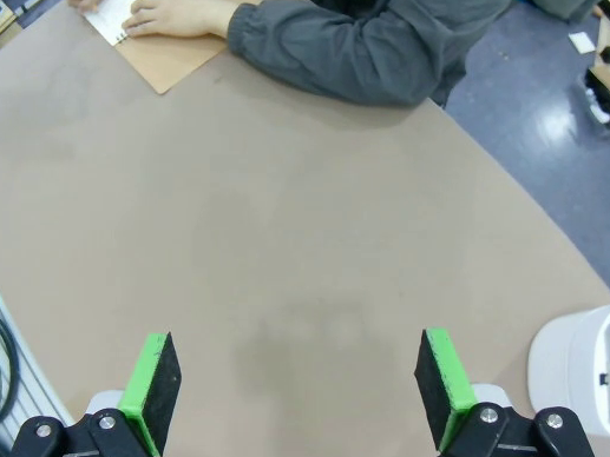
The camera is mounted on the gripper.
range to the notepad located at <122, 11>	576 mm
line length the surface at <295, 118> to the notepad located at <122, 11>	354 mm
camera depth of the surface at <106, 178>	498 mm
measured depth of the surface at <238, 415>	422 mm
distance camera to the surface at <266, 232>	476 mm
